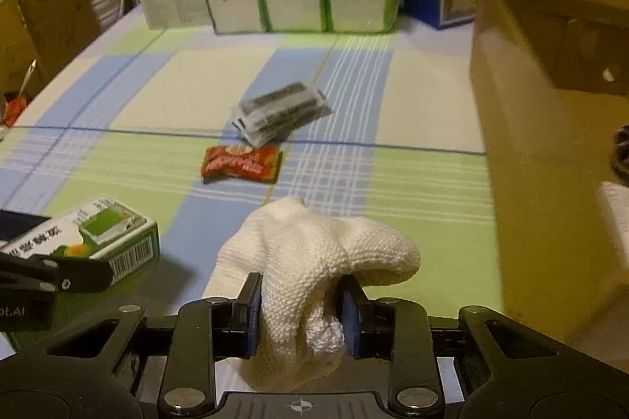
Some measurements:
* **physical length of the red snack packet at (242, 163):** 69 millimetres.
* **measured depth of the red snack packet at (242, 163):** 324 millimetres.
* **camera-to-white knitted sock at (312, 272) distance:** 115 millimetres.
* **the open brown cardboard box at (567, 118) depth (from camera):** 140 millimetres.
